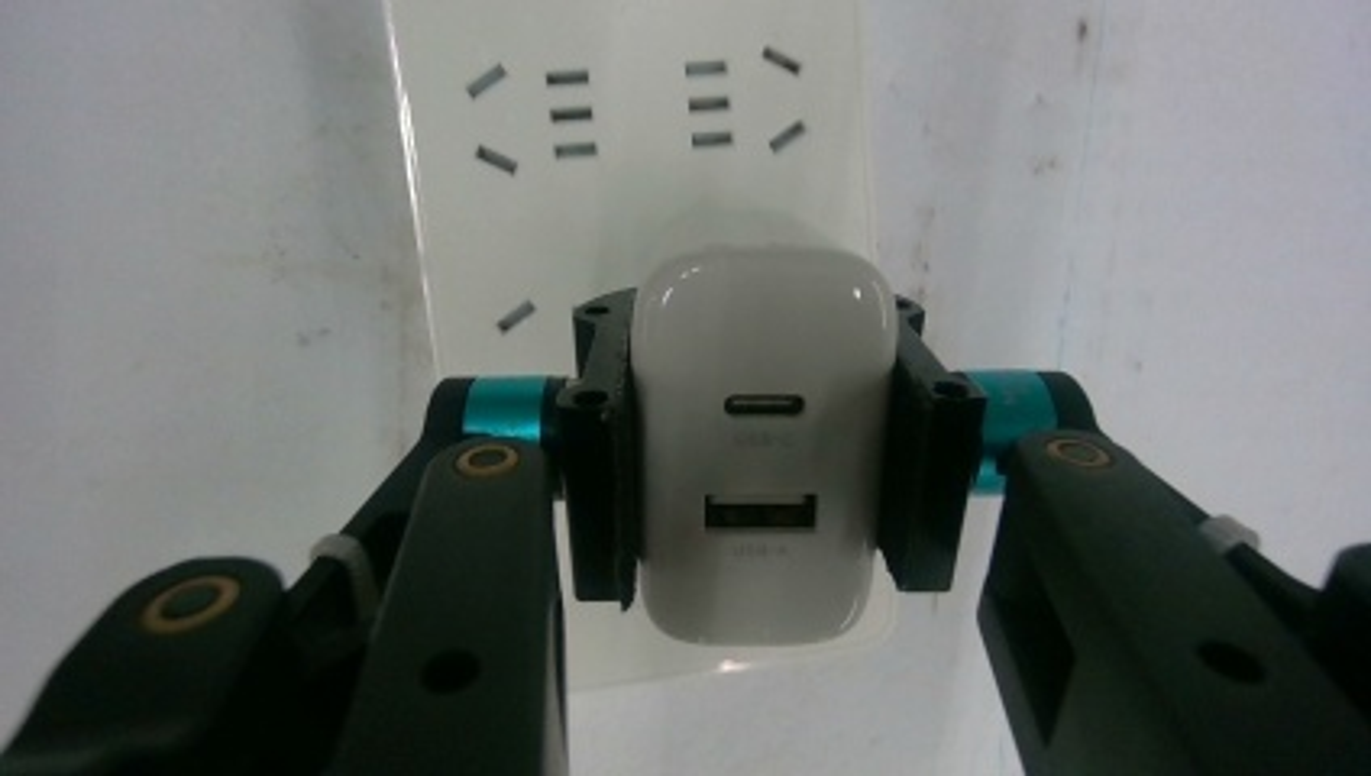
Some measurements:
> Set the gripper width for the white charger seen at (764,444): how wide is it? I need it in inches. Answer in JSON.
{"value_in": 1.2}
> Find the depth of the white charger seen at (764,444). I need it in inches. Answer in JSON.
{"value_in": 3.6}
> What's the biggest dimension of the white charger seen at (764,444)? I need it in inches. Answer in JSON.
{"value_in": 2.1}
